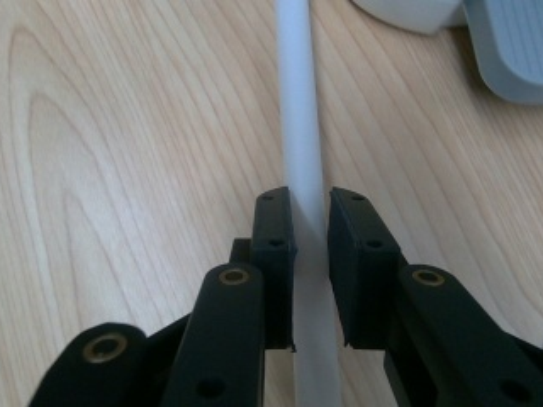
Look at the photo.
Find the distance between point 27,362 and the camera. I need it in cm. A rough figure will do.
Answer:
11 cm
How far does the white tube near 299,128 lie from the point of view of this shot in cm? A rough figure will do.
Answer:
10 cm
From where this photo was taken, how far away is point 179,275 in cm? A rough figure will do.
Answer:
12 cm
